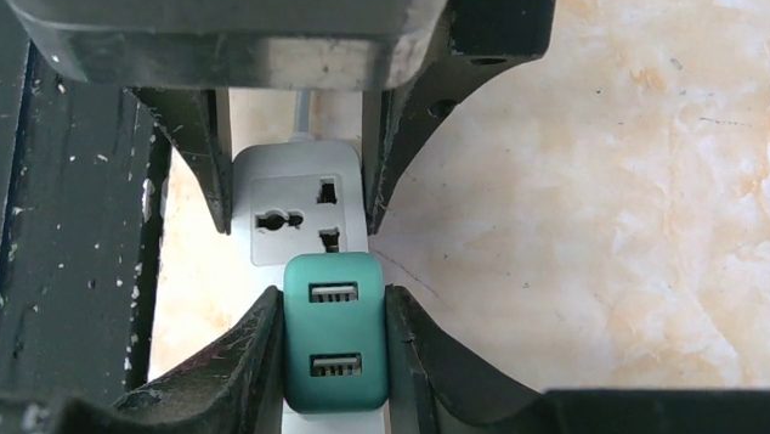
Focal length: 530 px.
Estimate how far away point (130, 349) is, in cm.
22.0
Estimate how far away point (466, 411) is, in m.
0.066
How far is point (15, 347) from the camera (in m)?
0.220
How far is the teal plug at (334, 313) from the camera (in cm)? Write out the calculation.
Physical span ≈ 3.8 cm
Edge pixels: (334, 253), (336, 411)
Apparent span = √((336 - 334)² + (411 - 253)²) = 158 px
Depth = focal length × physical span / apparent span = 530 × 3.8 / 158 = 12.7 cm
